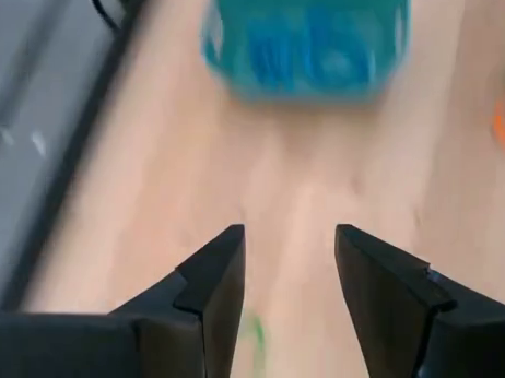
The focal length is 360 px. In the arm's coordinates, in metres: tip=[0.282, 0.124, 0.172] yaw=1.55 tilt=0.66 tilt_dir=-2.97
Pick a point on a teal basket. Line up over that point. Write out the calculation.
Teal basket: pixel (305, 43)
Spot straight below the gripper: (306, 273)
Offset right in the picture: about 0.008 m
Offset up in the picture: about 0.195 m
Picture right, in the arm's axes = (cos(yaw), sin(yaw)) = (cos(1.55), sin(1.55)) = (0.021, 1.000)
Picture up, in the arm's axes = (-sin(yaw), cos(yaw)) = (-1.000, 0.021)
Move = offset right * picture right + offset up * picture up = 0.008 * (0.021, 1.000) + 0.195 * (-1.000, 0.021) = (-0.195, 0.012) m
Goal = tip + move = (0.282, 0.124) + (-0.195, 0.012) = (0.087, 0.136) m
Distance to move = sqrt((-0.195)^2 + 0.012^2) = 0.195 m
Lined up before moving (within 0.02 m)? 0.195 >= 0.02, so no
